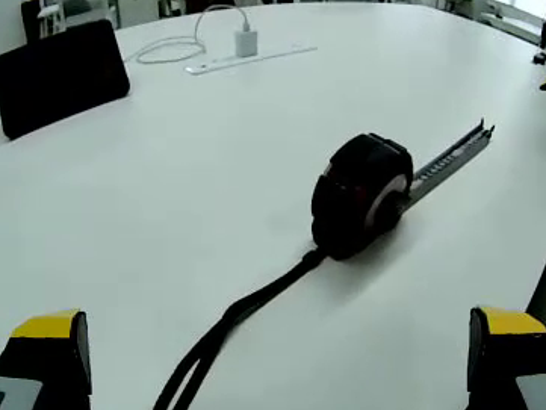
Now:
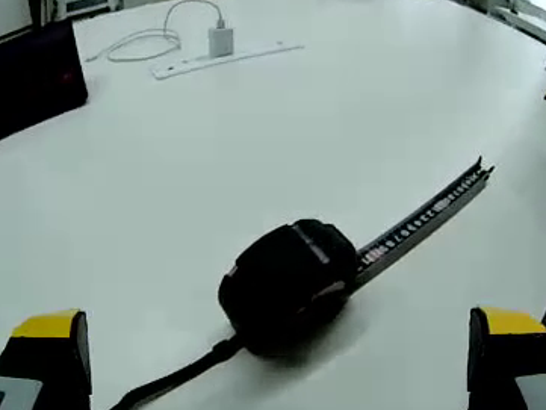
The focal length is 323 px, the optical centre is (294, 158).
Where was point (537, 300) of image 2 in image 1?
out of view
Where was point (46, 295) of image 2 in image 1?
[117, 244]
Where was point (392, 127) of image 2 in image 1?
[405, 105]
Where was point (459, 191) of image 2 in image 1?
[469, 143]
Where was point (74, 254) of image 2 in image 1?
[145, 207]
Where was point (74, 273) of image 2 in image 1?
[147, 221]
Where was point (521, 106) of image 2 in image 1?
[511, 91]
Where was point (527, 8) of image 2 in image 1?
[511, 12]
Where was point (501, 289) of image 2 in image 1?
[517, 213]
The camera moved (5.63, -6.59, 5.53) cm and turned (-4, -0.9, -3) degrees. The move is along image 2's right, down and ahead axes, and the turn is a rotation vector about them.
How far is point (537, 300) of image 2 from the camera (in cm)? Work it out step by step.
Same point in image 1: out of view, so can't triangulate
Depth ~ 21.7 cm
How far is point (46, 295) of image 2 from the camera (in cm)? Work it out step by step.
Same point in image 1: (117, 244)
Lens distortion: too large to triangulate
Depth ~ 19.1 cm
